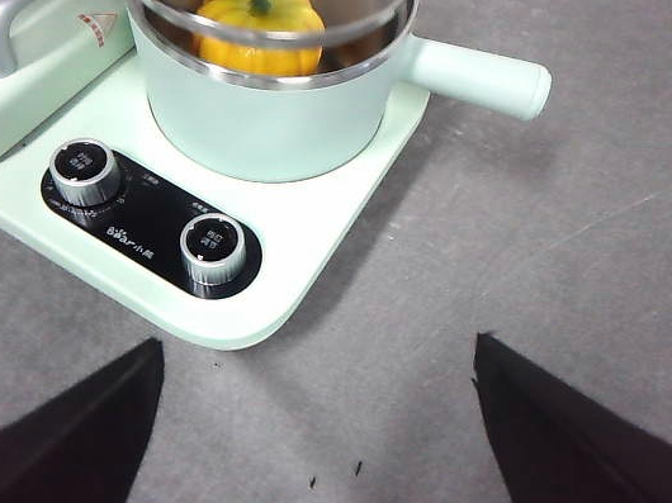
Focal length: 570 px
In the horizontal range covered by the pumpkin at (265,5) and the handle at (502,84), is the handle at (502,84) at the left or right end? right
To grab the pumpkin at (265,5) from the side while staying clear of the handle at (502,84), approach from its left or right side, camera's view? left
